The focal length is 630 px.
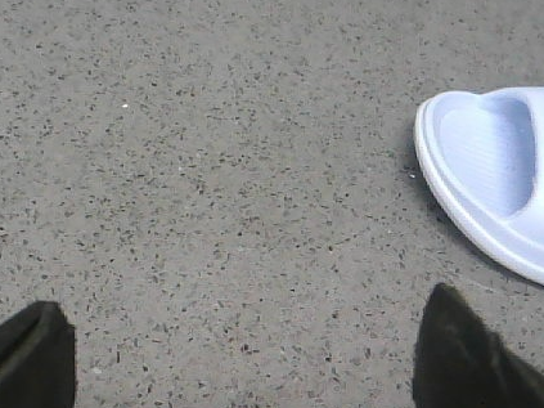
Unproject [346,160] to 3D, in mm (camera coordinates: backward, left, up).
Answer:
(-316, -37, 22)

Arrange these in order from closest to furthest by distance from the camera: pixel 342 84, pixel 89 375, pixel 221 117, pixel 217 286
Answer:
pixel 89 375 → pixel 217 286 → pixel 221 117 → pixel 342 84

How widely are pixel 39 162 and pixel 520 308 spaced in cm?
22.5

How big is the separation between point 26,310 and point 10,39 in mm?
272

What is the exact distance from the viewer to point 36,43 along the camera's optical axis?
1.098 feet

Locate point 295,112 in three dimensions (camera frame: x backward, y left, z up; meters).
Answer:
(-0.331, -0.012, 0.048)

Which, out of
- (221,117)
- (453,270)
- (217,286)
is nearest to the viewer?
(217,286)

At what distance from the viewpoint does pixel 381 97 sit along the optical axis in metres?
0.347

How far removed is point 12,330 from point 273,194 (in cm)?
20.6

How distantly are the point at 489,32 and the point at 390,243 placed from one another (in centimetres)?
18.2

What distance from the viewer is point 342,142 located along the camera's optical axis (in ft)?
1.059

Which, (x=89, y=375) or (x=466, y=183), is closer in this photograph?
(x=89, y=375)

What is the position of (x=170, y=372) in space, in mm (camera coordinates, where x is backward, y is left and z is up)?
(-238, 38, -64)

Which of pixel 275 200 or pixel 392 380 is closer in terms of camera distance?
pixel 392 380

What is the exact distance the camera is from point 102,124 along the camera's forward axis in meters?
0.307

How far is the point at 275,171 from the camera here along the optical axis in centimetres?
30.4

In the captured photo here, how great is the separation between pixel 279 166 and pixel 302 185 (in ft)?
0.051

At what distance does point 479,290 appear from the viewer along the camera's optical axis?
28.2 cm

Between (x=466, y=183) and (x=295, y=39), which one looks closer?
(x=466, y=183)

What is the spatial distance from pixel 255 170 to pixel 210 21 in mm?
113

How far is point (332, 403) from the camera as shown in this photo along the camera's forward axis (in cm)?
24.0

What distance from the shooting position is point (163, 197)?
0.938ft

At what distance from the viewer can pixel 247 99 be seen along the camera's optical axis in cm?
33.2
